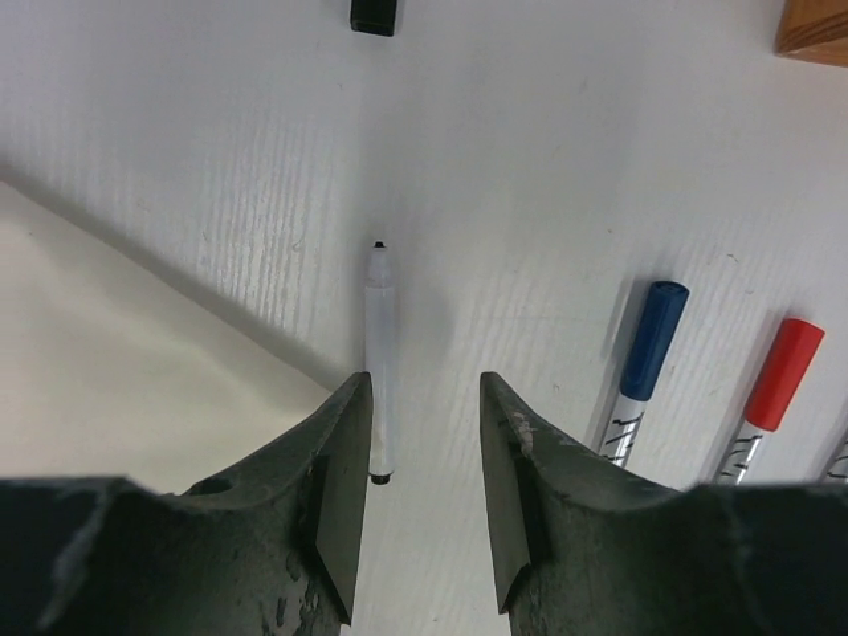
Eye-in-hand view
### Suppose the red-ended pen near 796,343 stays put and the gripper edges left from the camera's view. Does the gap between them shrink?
no

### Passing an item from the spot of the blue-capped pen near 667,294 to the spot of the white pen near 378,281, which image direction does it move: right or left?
left

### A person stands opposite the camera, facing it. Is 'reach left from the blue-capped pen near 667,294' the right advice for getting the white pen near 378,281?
no

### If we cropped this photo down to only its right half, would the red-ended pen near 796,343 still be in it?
yes

